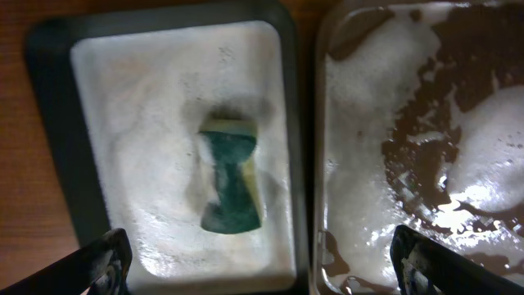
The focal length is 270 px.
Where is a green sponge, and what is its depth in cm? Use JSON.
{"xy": [228, 135], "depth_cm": 20.3}
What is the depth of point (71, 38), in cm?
20.8
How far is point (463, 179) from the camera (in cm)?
24.5
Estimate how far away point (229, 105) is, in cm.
22.8
